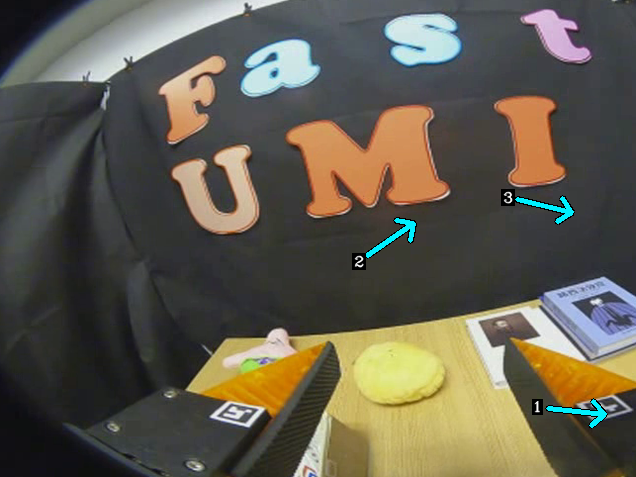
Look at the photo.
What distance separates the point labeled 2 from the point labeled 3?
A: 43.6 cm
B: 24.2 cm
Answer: A
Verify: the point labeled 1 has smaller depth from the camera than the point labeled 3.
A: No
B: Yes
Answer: B
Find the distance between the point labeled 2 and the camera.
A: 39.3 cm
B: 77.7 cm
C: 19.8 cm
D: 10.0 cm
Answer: B
